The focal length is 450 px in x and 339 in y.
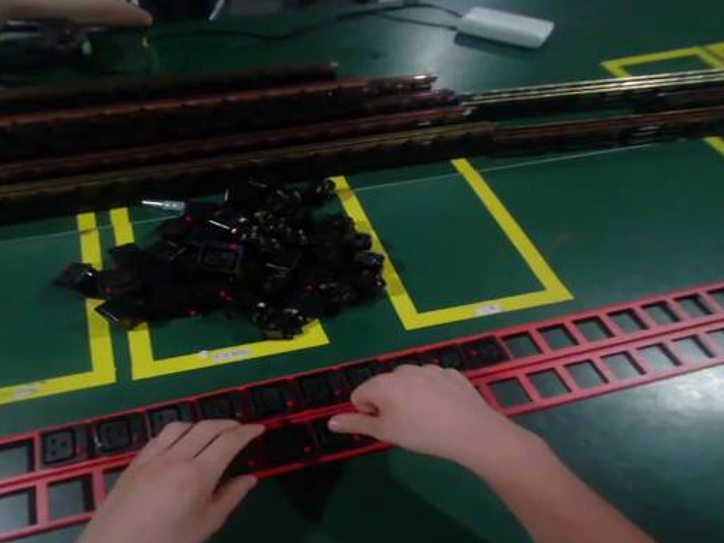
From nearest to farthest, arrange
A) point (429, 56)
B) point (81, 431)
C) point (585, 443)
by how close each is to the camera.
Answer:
point (81, 431) → point (585, 443) → point (429, 56)

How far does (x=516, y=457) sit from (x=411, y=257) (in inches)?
12.53

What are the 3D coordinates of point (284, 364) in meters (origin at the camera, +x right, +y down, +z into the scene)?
(-0.077, 0.122, 0.422)

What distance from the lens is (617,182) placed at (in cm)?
65.6

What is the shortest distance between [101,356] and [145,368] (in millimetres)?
51

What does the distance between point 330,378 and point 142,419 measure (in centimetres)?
16.6

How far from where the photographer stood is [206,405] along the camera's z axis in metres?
0.354

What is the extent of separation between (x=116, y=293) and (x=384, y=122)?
0.458 m

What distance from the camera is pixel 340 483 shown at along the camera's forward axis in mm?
347

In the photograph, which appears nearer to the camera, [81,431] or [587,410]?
[81,431]

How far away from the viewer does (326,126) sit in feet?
2.106

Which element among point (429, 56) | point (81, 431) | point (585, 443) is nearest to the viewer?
point (81, 431)

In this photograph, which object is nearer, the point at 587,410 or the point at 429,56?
the point at 587,410

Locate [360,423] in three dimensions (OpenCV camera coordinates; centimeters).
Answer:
(-0.1, 15.9, 33.2)

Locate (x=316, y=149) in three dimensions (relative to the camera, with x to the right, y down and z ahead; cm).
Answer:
(-6.2, -20.2, 60.8)

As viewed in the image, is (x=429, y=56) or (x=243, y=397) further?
(x=429, y=56)

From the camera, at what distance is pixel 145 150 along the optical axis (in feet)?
1.927

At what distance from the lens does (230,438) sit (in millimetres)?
291

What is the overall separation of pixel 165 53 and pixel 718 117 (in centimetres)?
82.2

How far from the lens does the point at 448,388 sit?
0.319m

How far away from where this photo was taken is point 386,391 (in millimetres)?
320

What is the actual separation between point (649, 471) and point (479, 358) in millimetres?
190

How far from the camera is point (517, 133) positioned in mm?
669
